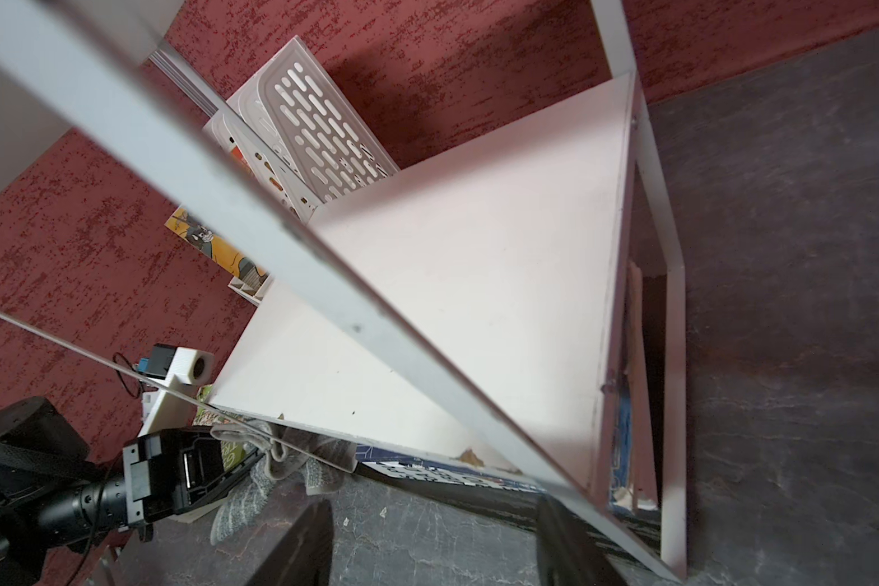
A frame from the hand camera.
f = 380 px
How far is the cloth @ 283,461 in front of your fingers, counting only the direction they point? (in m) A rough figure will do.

0.19 metres

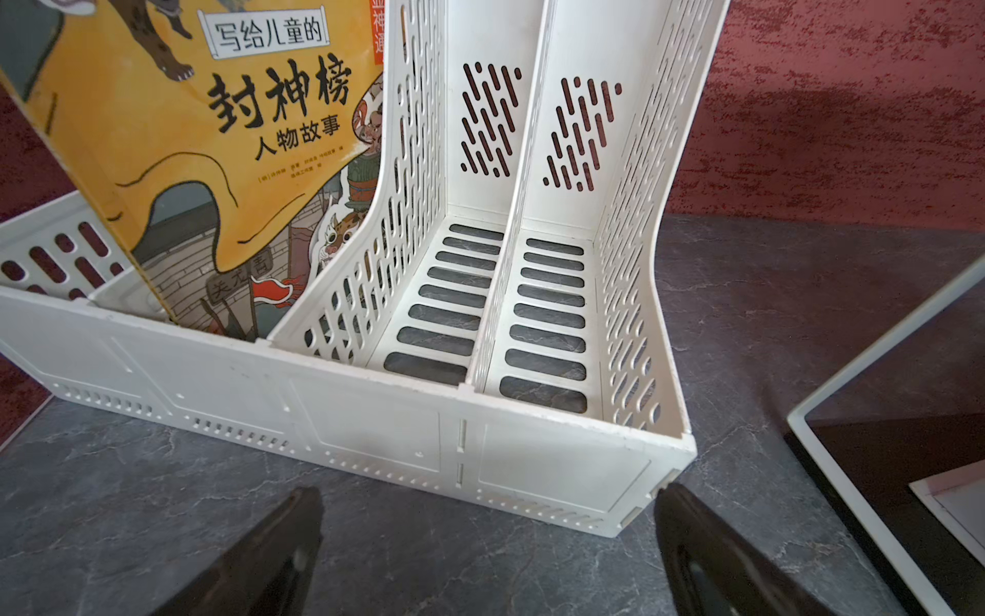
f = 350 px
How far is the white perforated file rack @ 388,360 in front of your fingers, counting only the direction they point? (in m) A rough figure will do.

0.13 metres

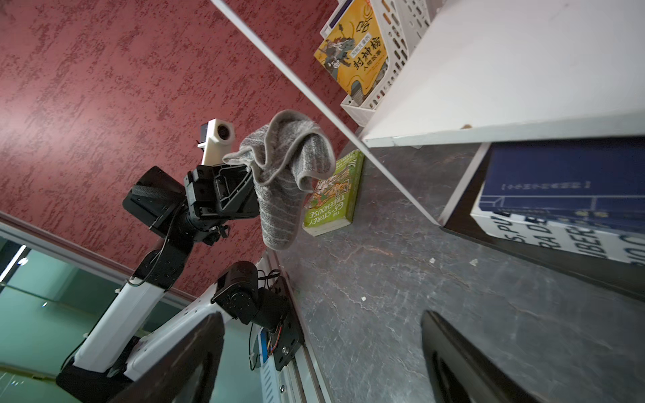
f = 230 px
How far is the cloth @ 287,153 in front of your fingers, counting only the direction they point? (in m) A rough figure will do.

0.19 metres

